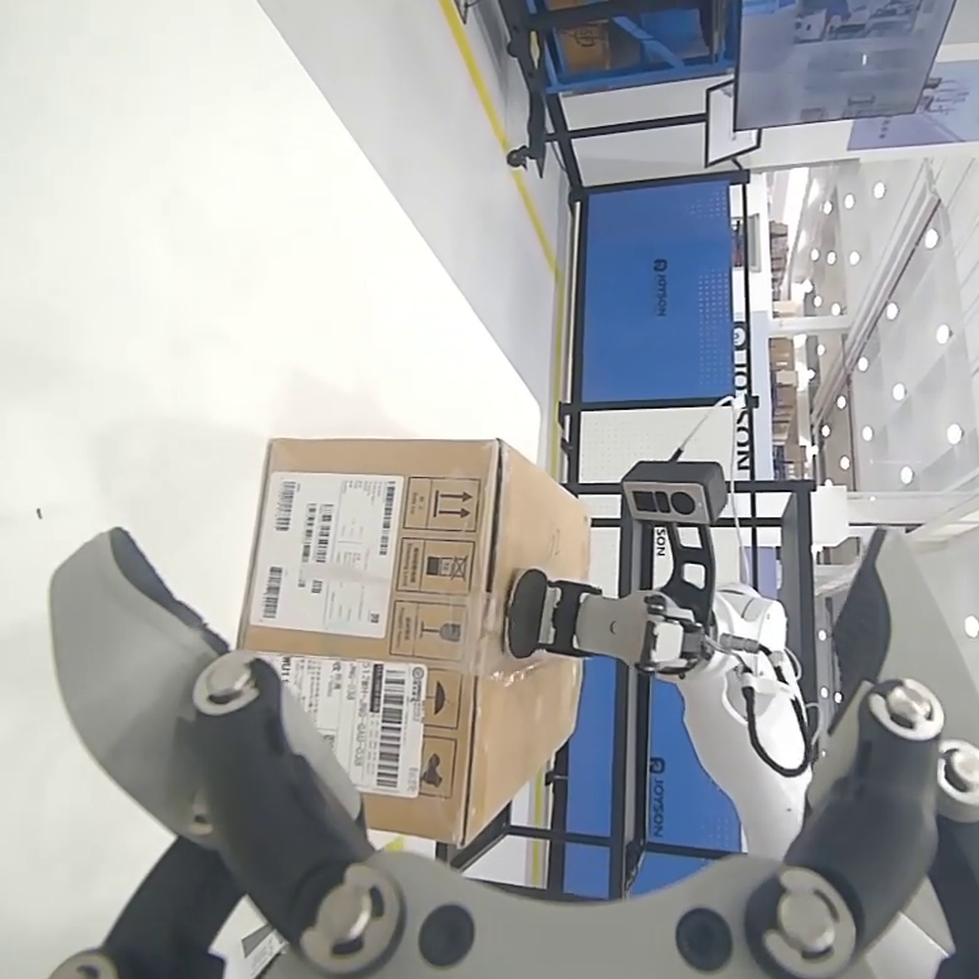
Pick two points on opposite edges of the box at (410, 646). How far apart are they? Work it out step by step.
Physical size ~ 22.6 cm
Endpoints: (396, 832), (426, 442)
Apparent size = sqrt((426 - 396)**2 + (832 - 442)**2) = 391 px
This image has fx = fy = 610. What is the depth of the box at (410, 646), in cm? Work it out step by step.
Distance = focal length * physical size / apparent size = 610 * 22.6 / 391 = 35.3 cm
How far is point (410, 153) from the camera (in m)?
1.888
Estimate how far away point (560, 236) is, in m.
3.600
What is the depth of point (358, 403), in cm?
50.4
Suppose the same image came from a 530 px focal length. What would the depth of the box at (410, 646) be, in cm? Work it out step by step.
Distance = focal length * physical size / apparent size = 530 * 22.6 / 391 = 30.6 cm
